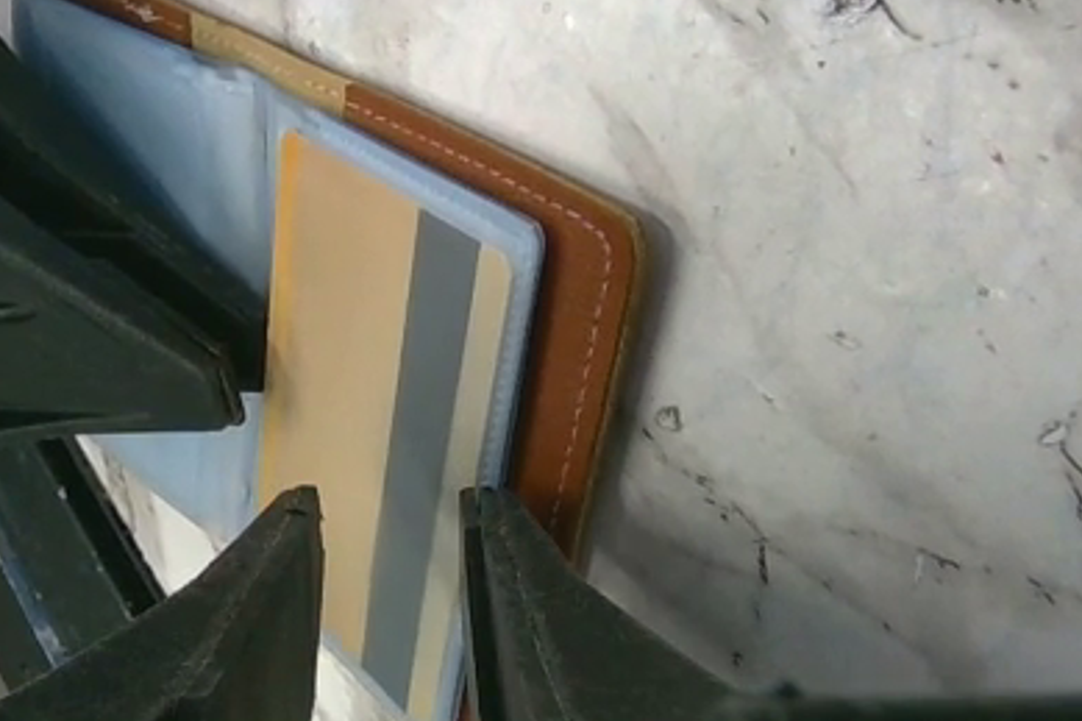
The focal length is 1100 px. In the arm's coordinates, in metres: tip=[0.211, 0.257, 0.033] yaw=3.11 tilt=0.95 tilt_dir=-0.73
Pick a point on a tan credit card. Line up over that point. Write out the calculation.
Tan credit card: pixel (385, 293)
Where the gripper would land: (463, 486)
Error right in the picture ≈ -0.016 m
Error up in the picture ≈ 0.026 m
Picture right, in the arm's axes = (cos(yaw), sin(yaw)) = (cos(3.11), sin(3.11)) = (-1.000, 0.032)
Picture up, in the arm's axes = (-sin(yaw), cos(yaw)) = (-0.032, -1.000)
Move = error right × picture right + error up × picture up = -0.016 × (-1.000, 0.032) + 0.026 × (-0.032, -1.000) = (0.015, -0.027) m
Goal = tip + move = (0.211, 0.257) + (0.015, -0.027) = (0.226, 0.230) m
Length of the move = √(0.015² + (-0.027)²) = 0.031 m
Lined up already (within 0.02 m)? 0.031 ≥ 0.02, so no
